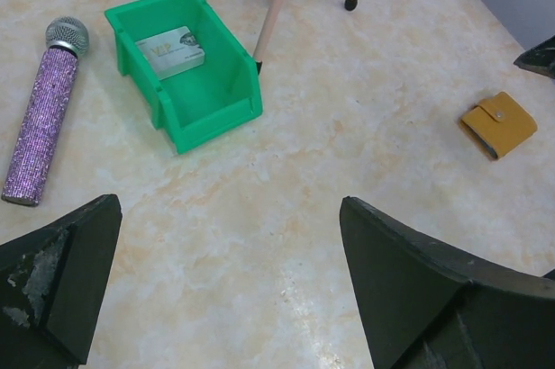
Q: Advance the TCP 20 cm along its approach direction: would it remain short of the green plastic bin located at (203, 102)? Yes or no?
A: yes
Q: The gripper must shift which way to line up with the green plastic bin, left or right?
A: left
